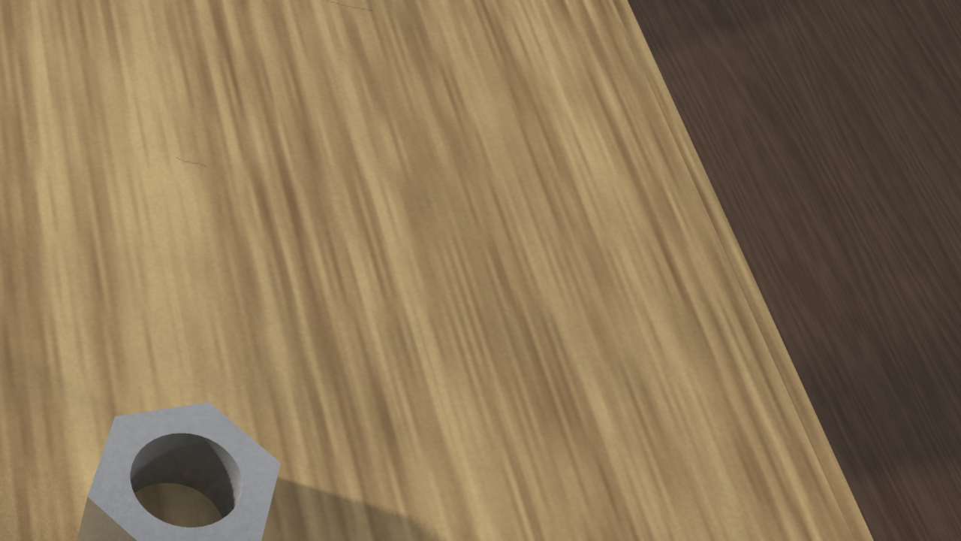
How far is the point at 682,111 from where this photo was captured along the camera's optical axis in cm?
176.1

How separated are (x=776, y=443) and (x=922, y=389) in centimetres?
134.3

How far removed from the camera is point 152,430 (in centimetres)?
25.2

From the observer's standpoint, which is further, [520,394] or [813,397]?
[813,397]

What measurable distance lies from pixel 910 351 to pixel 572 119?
1.342 m

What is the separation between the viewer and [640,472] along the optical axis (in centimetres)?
29.3

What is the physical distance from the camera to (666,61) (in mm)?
1808

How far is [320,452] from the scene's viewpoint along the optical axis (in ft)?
0.903

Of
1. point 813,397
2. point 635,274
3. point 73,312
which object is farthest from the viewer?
point 813,397

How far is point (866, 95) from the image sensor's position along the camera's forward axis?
1878 millimetres

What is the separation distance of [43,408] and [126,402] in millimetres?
13

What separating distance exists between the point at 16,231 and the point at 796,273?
141.9 centimetres

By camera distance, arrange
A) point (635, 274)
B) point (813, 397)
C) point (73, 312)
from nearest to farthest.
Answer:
point (73, 312) < point (635, 274) < point (813, 397)

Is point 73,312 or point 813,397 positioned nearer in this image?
point 73,312

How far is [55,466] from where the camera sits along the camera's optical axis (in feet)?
0.849

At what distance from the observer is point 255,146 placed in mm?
316

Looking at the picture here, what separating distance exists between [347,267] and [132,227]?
0.127 ft

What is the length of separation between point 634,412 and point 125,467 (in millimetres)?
97

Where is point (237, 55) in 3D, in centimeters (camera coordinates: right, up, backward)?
(-4.8, 4.2, -33.1)

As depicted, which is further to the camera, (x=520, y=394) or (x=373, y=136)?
(x=373, y=136)

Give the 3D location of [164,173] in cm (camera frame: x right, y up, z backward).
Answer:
(-5.7, 1.7, -30.5)

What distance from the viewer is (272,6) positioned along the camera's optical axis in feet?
1.128

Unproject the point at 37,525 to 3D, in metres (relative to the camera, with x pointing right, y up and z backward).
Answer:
(-0.066, -0.038, -0.251)
